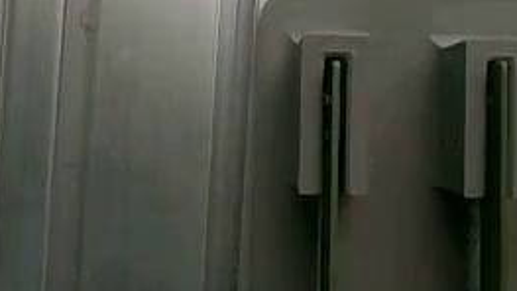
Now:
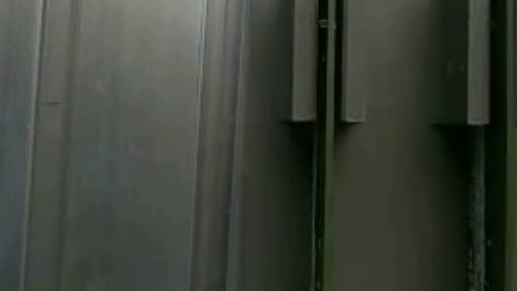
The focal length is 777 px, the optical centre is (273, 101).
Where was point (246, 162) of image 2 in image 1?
[254, 223]
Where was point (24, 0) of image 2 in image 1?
[42, 68]
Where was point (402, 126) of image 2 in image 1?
[402, 190]
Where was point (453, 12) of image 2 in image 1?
[451, 86]
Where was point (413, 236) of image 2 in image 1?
out of view
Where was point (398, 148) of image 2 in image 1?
[398, 211]
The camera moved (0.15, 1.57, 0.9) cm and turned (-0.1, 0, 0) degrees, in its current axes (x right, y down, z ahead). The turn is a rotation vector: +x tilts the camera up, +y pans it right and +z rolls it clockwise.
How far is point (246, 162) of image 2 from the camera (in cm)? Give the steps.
In image 1: (254, 223)
Lens distortion: small
Without the rotation = (254, 223) rotated by (0.1, 0, 0) degrees = (254, 222)
Disparity in y = 222 - 162 = 60 px
Pixels from centre = 222 - 101 = 121 px
Depth = (focal length * move down - pixels from centre * move ahead) / disparity = (777 * 1.57 - 121 * 0.9) / 60 = (1219.89 - 108.9) / 60 = 1110.99 / 60 = 18.5 cm
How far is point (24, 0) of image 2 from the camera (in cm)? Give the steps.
In image 1: (42, 68)
Lens distortion: small
Without the rotation = (42, 68) rotated by (0.1, 0, 0) degrees = (42, 67)
Disparity in y = 67 - 0 = 67 px
Pixels from centre = 67 - 101 = -34 px
Depth = (focal length * move down - pixels from centre * move ahead) / disparity = (777 * 1.57 - (-34) * 0.9) / 67 = (1219.89 - (-30.6)) / 67 = 1250.49 / 67 = 18.7 cm
